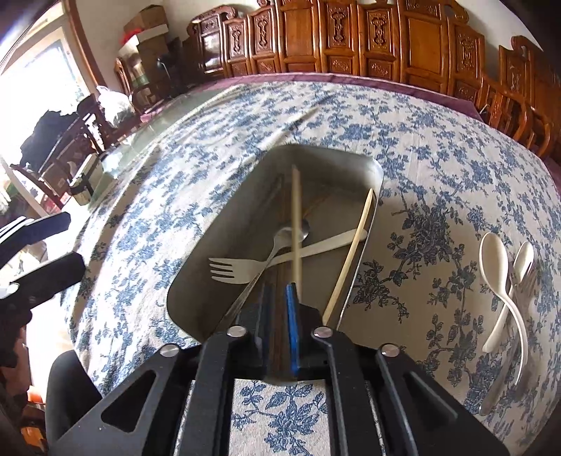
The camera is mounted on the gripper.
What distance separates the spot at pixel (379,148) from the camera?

28.2 centimetres

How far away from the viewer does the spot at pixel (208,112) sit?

49.5 centimetres

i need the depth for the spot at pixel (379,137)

29.9 centimetres

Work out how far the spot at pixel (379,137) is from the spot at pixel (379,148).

3.6 centimetres

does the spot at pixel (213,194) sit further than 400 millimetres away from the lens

no

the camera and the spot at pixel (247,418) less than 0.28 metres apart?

yes

